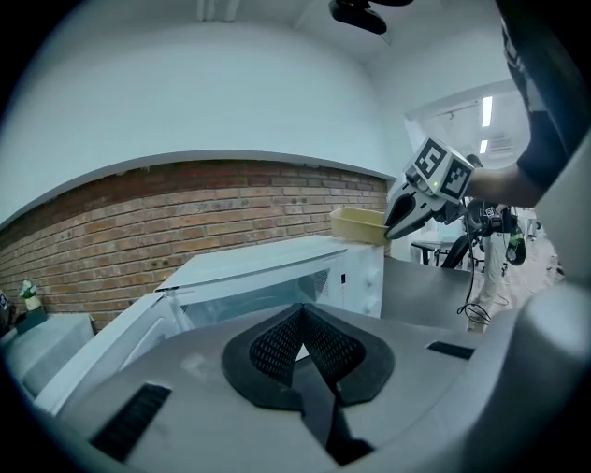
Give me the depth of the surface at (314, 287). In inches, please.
13.7
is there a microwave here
Yes
